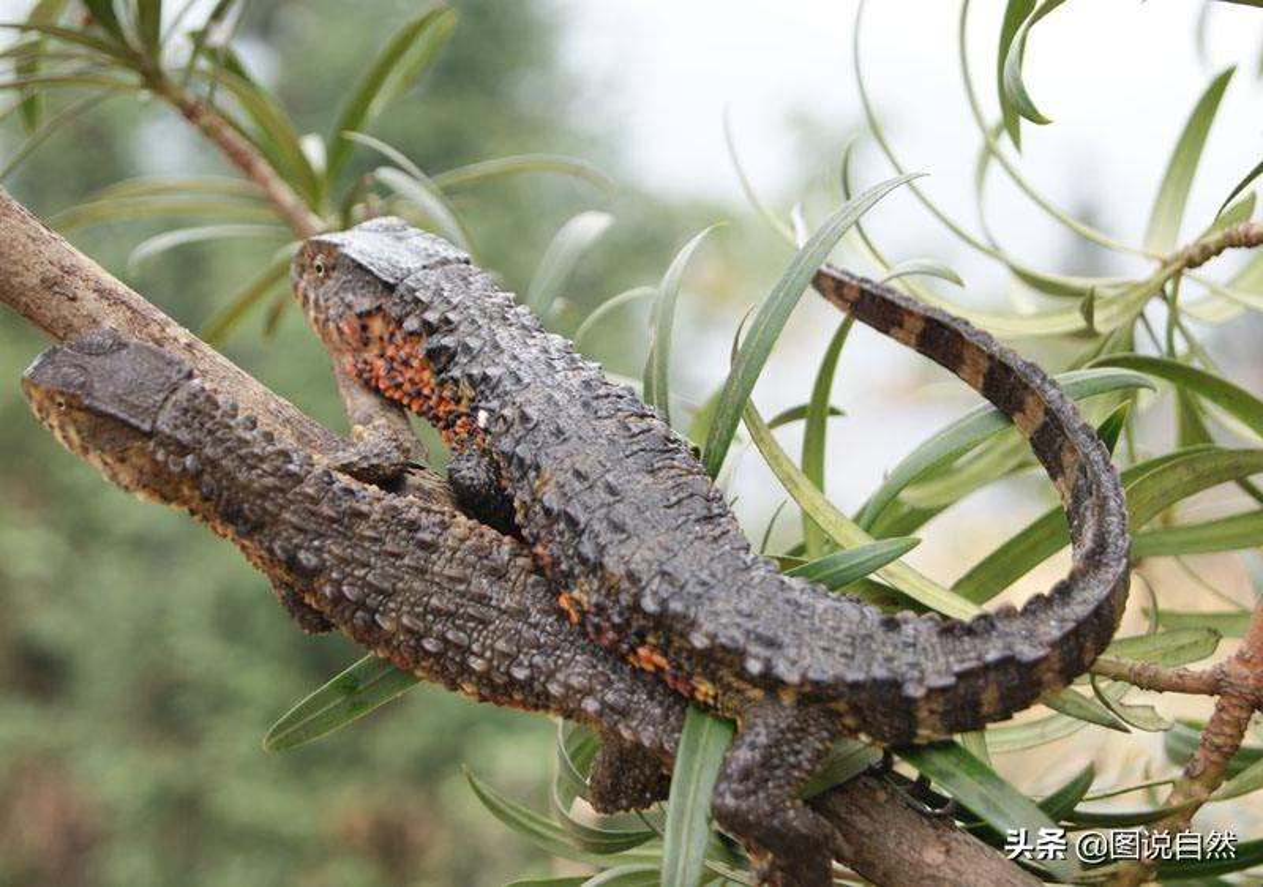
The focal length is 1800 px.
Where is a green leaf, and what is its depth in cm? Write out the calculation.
Pixel: (779, 316)
Opposite edges: (703, 461), (895, 177)
Span in the image = √((895 − 703)² + (461 − 177)²) = 343 px
Physical span ≈ 8.3 cm
Distance from the camera = focal length × physical span / span in the image = 1800 × 8.3 / 343 = 43.6 cm
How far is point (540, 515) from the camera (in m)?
0.440
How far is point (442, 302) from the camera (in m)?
0.531
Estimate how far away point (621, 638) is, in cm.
42.0
